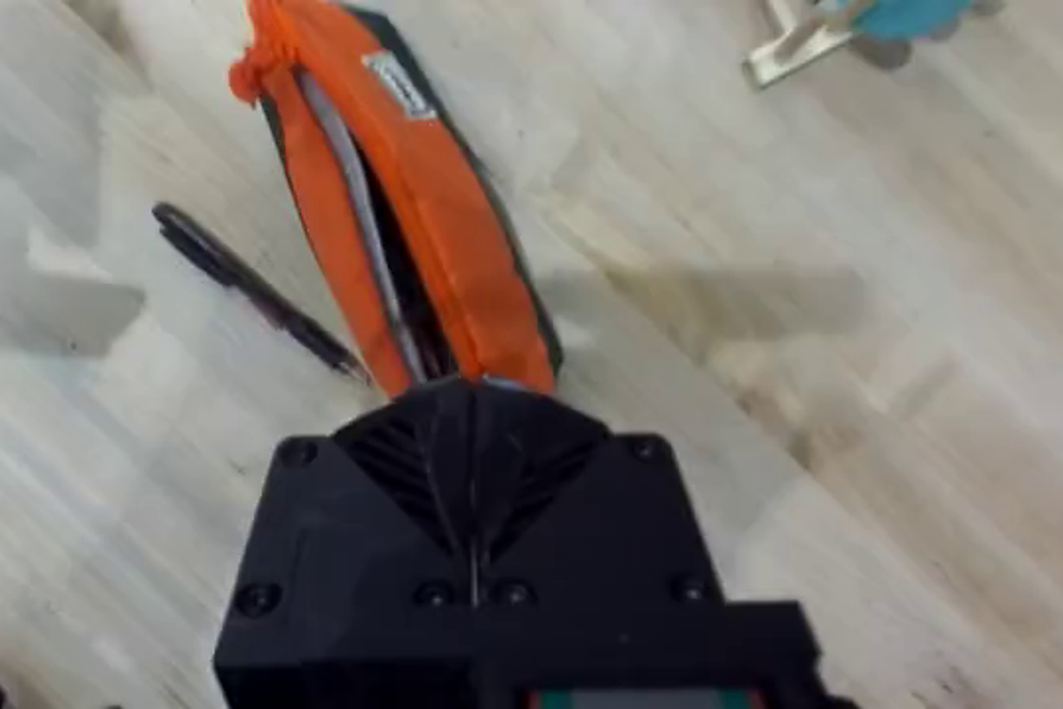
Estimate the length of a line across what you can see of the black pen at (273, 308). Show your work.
Actual size ≈ 14.0 cm
Endpoints: (153, 208), (360, 381)
Size in pixels = √((360 − 153)² + (381 − 208)²) = 270 px
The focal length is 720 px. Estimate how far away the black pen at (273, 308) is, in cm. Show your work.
Depth = focal length × actual size / size in pixels = 720 × 14.0 / 270 = 37.3 cm
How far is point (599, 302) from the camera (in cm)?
36.8
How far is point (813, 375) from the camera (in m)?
0.362
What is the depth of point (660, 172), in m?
0.361
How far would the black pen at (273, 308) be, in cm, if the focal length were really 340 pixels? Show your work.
Depth = focal length × actual size / size in pixels = 340 × 14.0 / 270 = 17.6 cm
